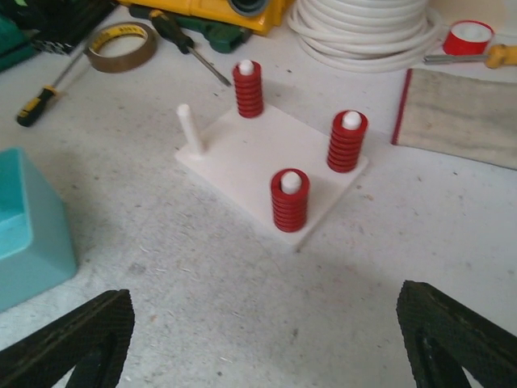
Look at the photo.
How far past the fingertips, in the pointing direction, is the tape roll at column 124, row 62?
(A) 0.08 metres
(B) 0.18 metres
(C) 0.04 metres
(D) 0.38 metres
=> D
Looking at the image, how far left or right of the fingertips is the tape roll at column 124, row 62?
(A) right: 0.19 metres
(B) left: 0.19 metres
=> B
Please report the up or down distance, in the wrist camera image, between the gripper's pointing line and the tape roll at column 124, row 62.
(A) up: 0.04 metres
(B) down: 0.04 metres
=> A
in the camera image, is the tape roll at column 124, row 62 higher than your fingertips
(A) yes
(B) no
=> A
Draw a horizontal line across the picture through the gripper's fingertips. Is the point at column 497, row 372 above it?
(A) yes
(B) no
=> B
